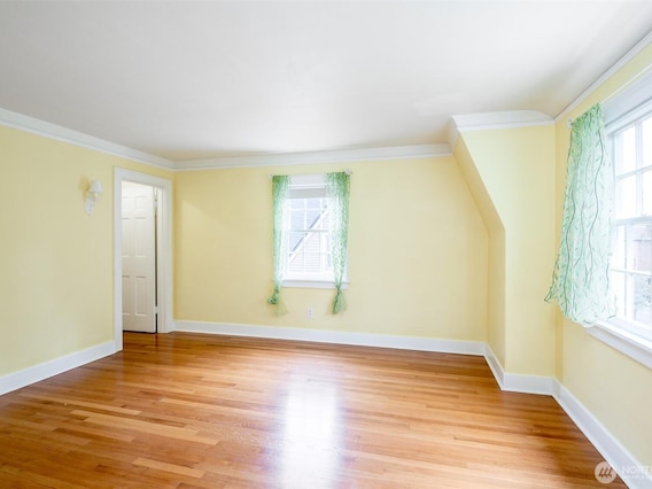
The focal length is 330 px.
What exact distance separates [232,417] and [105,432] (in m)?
0.84

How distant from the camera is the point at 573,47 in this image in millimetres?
1810

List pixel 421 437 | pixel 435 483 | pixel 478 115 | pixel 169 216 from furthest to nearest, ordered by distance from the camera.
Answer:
pixel 169 216, pixel 478 115, pixel 421 437, pixel 435 483

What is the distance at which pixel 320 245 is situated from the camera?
14.1 feet

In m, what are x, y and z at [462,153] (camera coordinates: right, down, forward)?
(1.37, -0.92, 3.23)

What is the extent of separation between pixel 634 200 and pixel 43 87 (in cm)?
402

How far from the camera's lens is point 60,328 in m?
3.31

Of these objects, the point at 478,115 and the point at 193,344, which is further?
the point at 193,344

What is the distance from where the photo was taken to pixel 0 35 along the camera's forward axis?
177 cm

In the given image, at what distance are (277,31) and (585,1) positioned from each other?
4.80 ft

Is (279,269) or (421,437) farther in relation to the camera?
(279,269)

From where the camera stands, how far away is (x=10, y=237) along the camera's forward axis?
2888 millimetres

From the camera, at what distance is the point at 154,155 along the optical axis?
4323 mm

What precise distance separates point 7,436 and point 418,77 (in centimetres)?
367

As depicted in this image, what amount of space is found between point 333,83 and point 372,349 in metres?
2.96

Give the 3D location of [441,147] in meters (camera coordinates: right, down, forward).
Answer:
(1.33, -1.12, 3.73)

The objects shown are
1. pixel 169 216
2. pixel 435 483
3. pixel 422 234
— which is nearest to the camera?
pixel 435 483

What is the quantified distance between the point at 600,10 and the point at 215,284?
4.54m

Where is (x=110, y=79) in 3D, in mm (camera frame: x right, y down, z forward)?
(-1474, -1130, 2260)

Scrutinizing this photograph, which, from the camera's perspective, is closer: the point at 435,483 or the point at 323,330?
the point at 435,483

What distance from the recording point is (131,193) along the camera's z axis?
15.5 feet

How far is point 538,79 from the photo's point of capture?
86.7 inches

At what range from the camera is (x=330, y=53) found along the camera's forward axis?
74.5 inches
